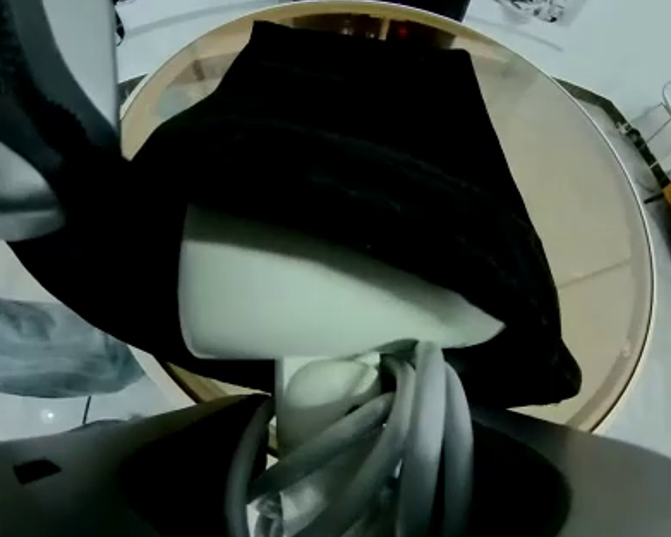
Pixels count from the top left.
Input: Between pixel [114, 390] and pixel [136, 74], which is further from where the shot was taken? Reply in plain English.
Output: Given pixel [136, 74] and pixel [114, 390], the farther one from the lens is pixel [136, 74].
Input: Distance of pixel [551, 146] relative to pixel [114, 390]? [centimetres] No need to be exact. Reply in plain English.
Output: Going straight from pixel [114, 390] to pixel [551, 146] covers 84 centimetres.
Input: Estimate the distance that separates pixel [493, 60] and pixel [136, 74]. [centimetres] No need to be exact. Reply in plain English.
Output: The vector from pixel [493, 60] to pixel [136, 74] has a length of 116 centimetres.
